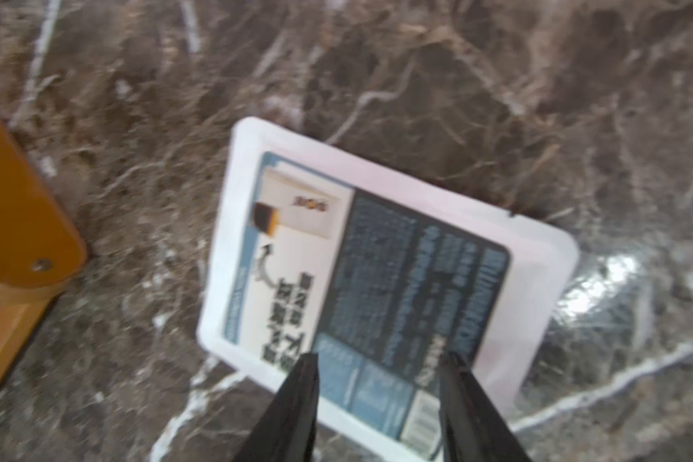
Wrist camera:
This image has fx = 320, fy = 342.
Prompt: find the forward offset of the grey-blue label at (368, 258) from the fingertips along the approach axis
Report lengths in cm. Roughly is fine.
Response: 3 cm

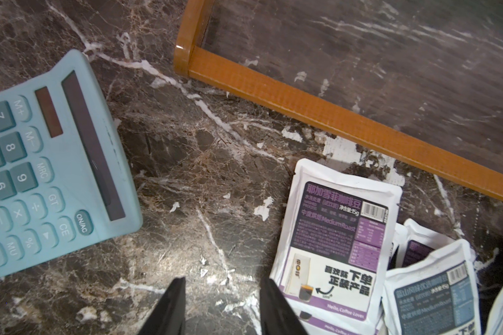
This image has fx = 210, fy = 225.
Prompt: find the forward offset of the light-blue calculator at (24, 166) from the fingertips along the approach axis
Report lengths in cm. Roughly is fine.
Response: 7 cm

